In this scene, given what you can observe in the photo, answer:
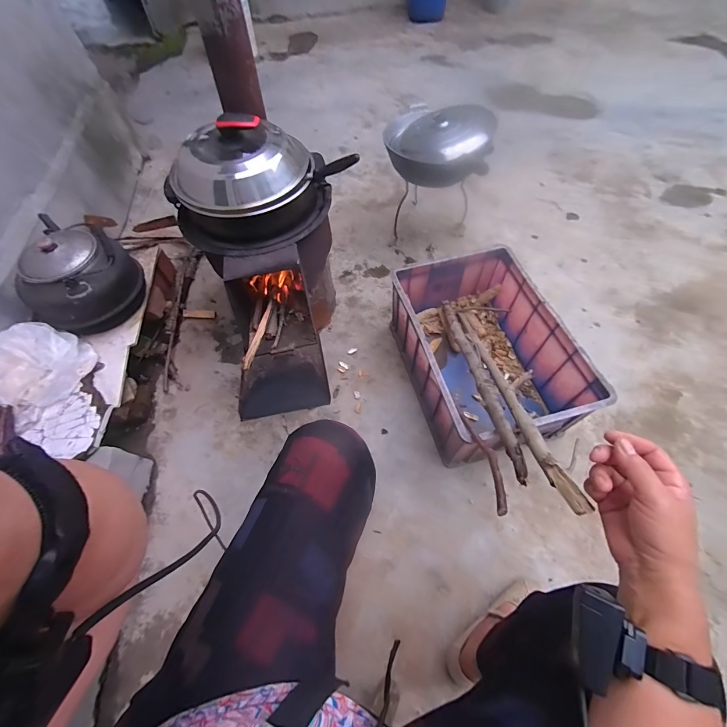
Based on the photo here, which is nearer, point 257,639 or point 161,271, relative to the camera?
point 257,639

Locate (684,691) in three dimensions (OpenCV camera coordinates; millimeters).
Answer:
(243, 248, 258)

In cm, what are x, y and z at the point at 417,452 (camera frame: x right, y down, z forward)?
(14.3, 23.5, 89.7)

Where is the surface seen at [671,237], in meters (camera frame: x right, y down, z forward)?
(1.126, -0.460, 1.249)

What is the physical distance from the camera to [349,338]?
1098 mm

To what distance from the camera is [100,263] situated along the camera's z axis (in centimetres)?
84.5

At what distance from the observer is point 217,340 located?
111.1 centimetres

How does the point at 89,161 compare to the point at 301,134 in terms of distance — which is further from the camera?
the point at 301,134

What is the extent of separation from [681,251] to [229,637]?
1.68m

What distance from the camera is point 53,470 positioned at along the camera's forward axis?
13.0 centimetres

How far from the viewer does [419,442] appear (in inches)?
36.16

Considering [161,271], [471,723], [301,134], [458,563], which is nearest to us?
[471,723]

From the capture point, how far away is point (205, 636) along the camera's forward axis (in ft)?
1.17

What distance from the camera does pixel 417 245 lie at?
50.12 inches

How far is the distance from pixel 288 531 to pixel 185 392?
2.574 ft

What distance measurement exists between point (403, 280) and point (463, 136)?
0.47 m

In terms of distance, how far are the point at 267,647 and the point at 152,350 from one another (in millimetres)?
961

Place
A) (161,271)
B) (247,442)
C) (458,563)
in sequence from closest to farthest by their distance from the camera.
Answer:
(458,563)
(247,442)
(161,271)

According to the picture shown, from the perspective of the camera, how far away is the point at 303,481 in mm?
410

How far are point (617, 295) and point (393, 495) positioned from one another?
0.99 m

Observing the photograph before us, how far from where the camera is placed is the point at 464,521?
81.4 cm

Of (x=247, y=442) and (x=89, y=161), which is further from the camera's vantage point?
(x=89, y=161)

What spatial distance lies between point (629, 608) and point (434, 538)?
1.748 ft
